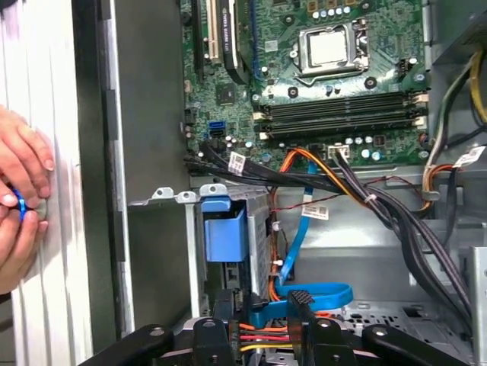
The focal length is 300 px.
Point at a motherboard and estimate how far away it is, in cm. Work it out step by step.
Pixel: (325, 76)
Opposite edges: (185, 84), (428, 84)
Size in the image = 428 - 185 = 243 px
Actual size: about 24.7 cm
Depth = focal length * actual size / size in the image = 300 * 24.7 / 243 = 30.5 cm
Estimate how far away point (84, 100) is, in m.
0.19
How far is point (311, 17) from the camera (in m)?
0.31
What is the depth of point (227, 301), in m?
0.15
